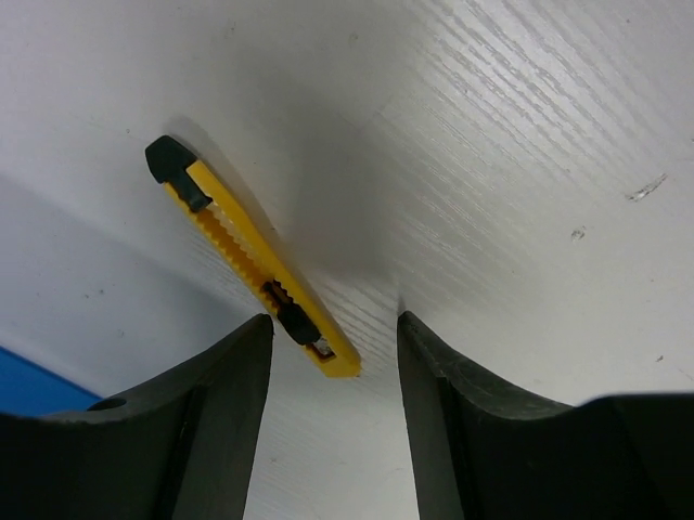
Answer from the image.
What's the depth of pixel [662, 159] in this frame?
The depth is 0.120 metres.
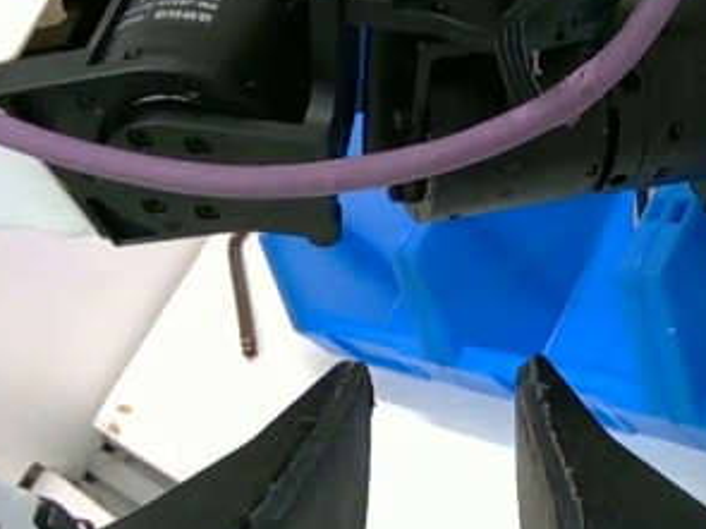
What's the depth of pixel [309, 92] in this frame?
The depth is 0.226 metres.
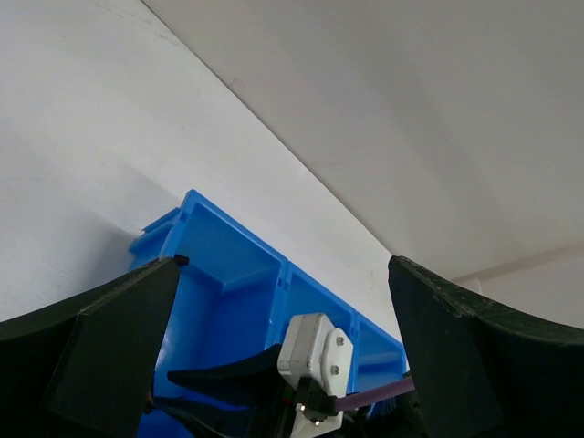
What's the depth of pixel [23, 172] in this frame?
The depth is 0.356 metres.
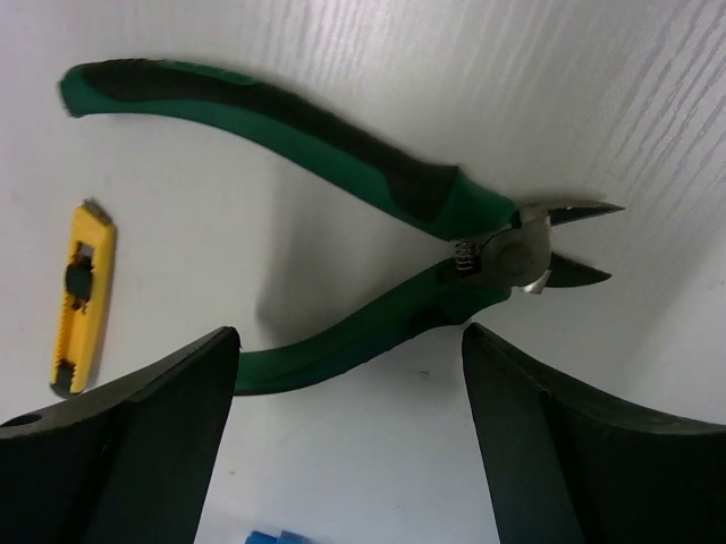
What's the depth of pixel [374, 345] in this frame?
The depth is 0.144 metres.
